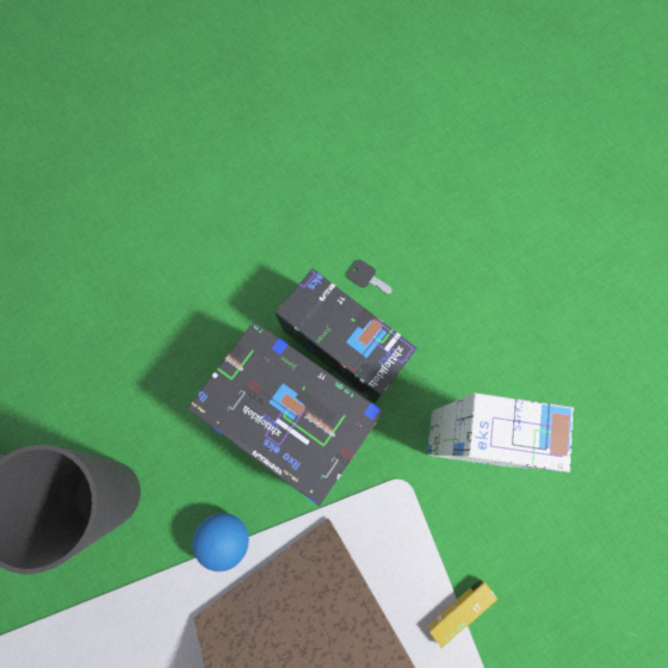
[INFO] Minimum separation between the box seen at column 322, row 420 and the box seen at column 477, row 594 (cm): 13 cm
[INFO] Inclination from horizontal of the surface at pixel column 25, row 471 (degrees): 84 degrees
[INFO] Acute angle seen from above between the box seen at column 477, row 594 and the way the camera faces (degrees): 52 degrees
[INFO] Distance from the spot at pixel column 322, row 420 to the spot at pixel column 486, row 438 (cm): 12 cm
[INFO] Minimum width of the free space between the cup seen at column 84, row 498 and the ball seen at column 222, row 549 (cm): 5 cm
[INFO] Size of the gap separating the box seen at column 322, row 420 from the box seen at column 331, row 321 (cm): 1 cm
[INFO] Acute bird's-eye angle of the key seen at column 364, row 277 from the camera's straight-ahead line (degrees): 56 degrees
